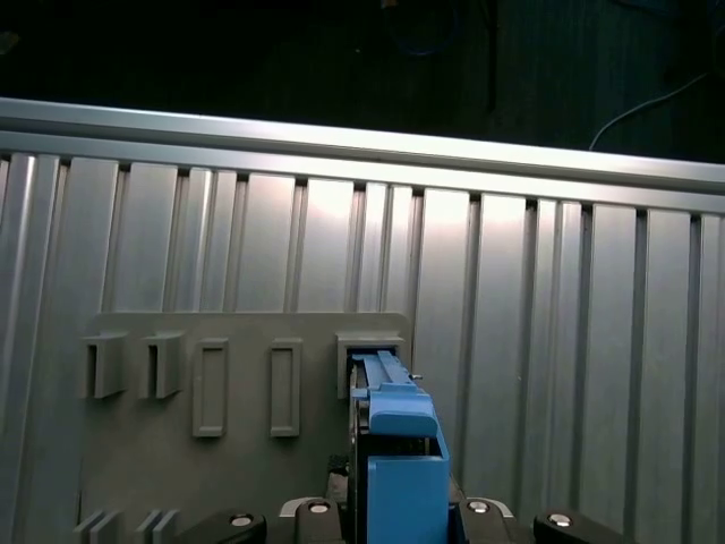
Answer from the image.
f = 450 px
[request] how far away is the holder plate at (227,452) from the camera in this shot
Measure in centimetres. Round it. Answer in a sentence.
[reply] Relative to the camera, the holder plate at (227,452) sits at a depth of 28cm.
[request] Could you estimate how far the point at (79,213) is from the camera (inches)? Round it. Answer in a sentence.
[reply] Relative to the camera, the point at (79,213) sits at a depth of 12in.
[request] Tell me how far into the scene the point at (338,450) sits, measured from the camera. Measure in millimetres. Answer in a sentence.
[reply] Looking through the camera, the point at (338,450) is about 283mm away.
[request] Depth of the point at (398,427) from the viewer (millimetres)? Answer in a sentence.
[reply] The point at (398,427) appears at a camera distance of 114mm.
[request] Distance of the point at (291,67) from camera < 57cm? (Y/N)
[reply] N.
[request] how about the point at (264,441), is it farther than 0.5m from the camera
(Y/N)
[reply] N.
